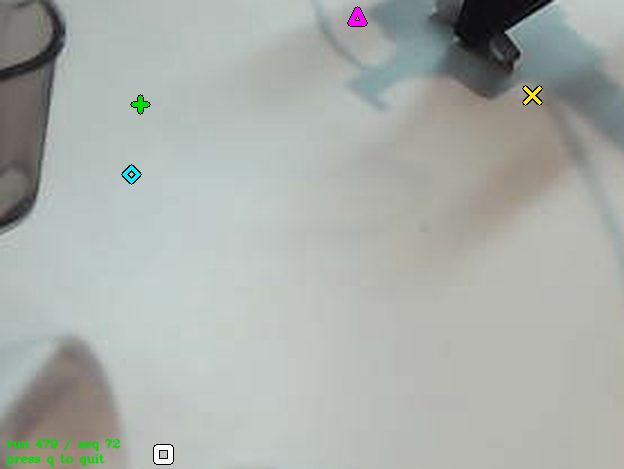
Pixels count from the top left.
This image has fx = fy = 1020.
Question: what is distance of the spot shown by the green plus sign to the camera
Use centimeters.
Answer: 33.9

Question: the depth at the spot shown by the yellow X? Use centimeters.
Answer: 40.9

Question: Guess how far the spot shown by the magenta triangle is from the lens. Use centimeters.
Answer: 41.4

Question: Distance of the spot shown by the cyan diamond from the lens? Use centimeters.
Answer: 31.4

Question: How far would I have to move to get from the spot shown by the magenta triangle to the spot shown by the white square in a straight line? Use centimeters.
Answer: 22.4

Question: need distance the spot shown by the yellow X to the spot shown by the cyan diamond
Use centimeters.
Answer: 17.4

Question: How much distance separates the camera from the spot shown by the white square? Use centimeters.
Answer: 24.5

